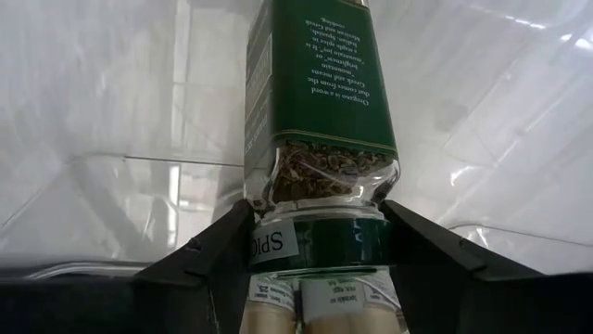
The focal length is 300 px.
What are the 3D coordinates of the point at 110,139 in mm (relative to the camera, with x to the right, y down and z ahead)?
(-120, -18, 195)

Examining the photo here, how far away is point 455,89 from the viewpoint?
0.184 m

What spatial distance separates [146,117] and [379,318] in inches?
7.13

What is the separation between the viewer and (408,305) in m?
0.084

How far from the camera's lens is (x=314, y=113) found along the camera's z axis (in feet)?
0.278

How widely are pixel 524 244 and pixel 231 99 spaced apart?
331 mm

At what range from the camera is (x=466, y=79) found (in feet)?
0.589

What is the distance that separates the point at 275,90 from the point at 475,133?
0.584 ft

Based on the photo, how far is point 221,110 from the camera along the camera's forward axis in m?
0.185

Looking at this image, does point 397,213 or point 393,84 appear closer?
point 397,213

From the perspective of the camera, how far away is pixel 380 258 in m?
0.080

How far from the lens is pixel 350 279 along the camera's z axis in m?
0.179

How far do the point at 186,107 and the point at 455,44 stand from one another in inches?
6.21

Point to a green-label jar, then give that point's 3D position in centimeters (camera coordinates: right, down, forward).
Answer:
(319,102), at (0.7, -1.9, 8.7)

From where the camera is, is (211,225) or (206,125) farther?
(206,125)

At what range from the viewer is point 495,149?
220 mm

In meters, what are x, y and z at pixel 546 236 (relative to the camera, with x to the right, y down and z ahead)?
(0.255, 0.070, 0.304)

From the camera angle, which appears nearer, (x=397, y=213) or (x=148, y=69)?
(x=397, y=213)
